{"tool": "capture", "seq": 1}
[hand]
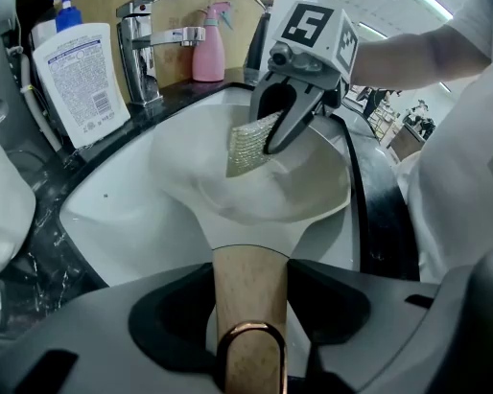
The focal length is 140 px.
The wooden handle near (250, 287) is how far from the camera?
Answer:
76mm
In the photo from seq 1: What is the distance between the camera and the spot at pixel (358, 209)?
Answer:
145mm
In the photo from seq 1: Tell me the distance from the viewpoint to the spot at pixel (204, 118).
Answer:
260mm
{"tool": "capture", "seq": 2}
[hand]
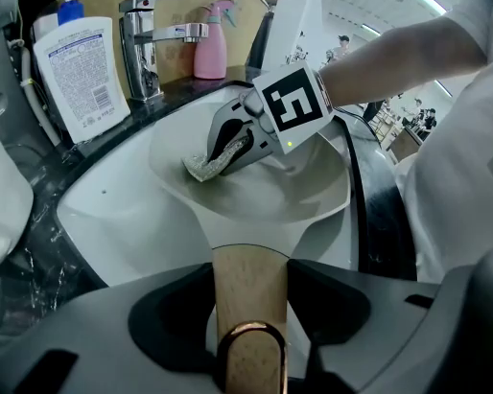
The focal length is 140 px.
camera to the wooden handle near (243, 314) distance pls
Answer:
64mm
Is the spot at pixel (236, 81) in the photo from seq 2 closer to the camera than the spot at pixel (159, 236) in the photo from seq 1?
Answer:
No
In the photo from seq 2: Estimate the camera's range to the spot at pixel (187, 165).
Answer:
221mm
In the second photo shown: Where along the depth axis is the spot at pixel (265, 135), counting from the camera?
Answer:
188mm
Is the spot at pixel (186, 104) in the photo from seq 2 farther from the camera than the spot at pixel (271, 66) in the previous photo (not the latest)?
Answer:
Yes
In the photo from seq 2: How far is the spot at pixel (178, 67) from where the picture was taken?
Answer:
257mm
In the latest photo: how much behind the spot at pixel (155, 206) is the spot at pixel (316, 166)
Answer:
78mm
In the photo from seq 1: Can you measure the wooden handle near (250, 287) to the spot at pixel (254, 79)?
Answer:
510mm
